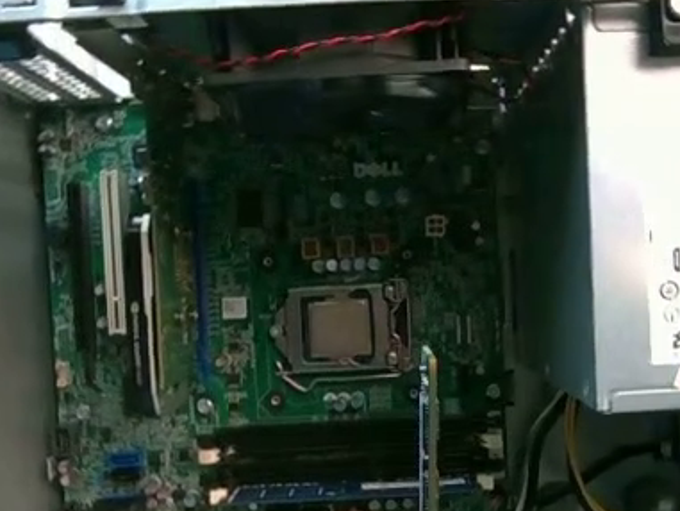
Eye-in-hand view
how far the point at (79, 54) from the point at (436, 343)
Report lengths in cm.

22.1 centimeters

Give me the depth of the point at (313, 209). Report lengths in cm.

38.8 centimeters

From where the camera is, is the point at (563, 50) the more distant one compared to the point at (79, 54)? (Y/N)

N

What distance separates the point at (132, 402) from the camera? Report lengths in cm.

38.6 centimeters

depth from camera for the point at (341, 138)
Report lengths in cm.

38.9 centimeters

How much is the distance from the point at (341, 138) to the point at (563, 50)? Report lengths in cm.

15.0 centimeters

